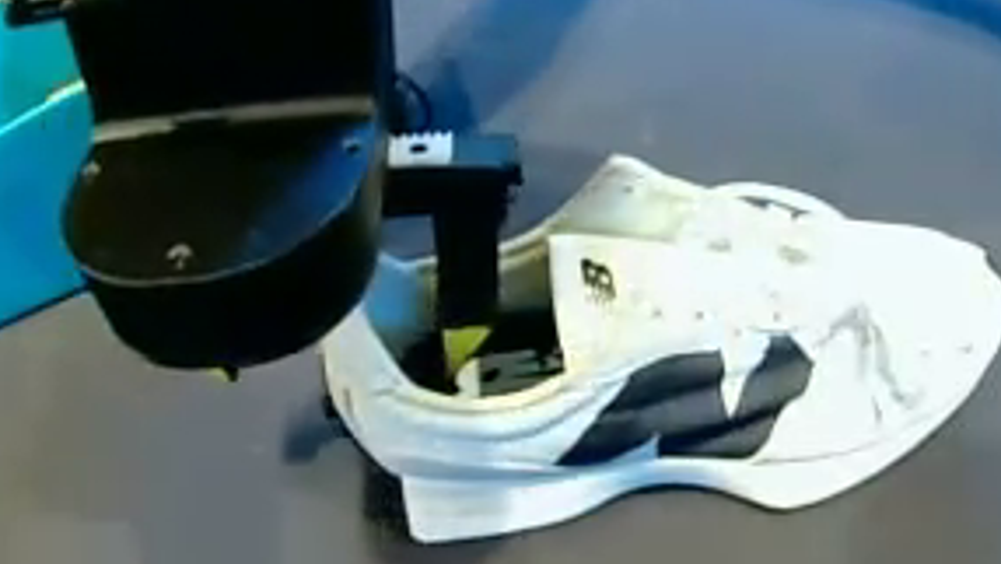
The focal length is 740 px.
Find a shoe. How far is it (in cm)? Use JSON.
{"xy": [754, 345], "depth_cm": 25.7}
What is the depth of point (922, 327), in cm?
27.6
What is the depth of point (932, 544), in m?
0.28
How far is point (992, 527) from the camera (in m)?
0.28
